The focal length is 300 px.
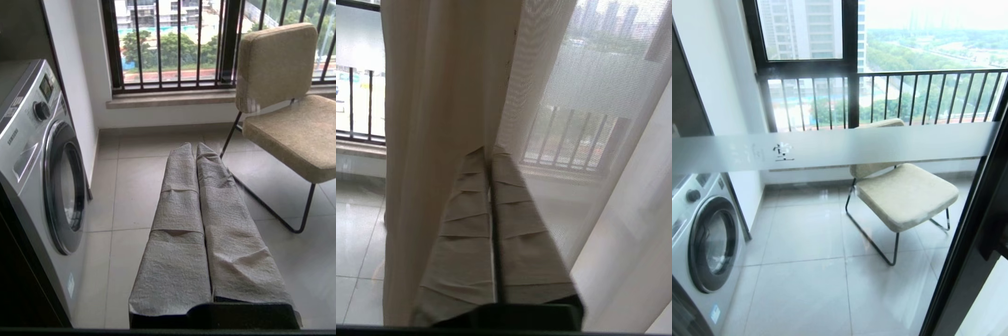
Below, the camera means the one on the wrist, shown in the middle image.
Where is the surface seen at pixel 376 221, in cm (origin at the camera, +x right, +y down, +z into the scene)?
(-78.8, 33.0, 177.5)

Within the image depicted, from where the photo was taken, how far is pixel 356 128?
1990mm

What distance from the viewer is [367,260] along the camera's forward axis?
59.63 inches

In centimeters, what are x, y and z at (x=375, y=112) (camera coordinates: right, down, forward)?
(-87.4, -38.0, 195.7)

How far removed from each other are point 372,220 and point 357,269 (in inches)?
14.60

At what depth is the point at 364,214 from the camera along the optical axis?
5.921ft

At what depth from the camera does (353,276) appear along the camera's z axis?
4.640ft

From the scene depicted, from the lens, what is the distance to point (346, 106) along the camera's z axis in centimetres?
191.0

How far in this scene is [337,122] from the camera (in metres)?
1.952

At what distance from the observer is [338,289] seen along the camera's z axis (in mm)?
1336

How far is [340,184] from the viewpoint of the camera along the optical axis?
198.3 centimetres

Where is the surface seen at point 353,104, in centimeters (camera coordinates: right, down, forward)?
(-100.9, -42.5, 190.9)

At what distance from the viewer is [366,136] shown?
203.5 cm

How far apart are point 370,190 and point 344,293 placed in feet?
2.751
